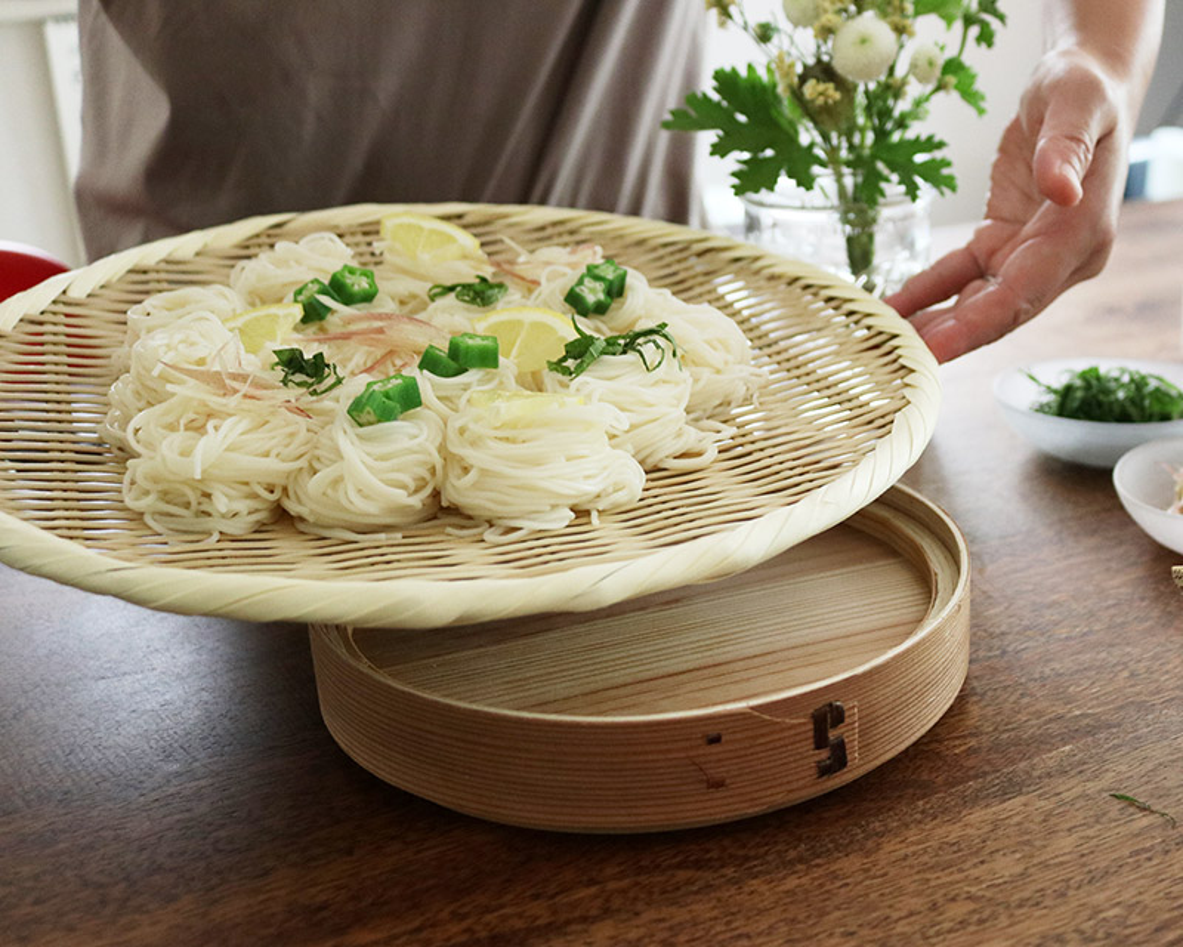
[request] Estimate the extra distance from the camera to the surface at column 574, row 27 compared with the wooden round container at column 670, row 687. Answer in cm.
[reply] 31.3
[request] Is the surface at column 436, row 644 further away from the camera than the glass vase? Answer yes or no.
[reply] No
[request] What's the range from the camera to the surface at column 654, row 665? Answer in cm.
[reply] 73.6
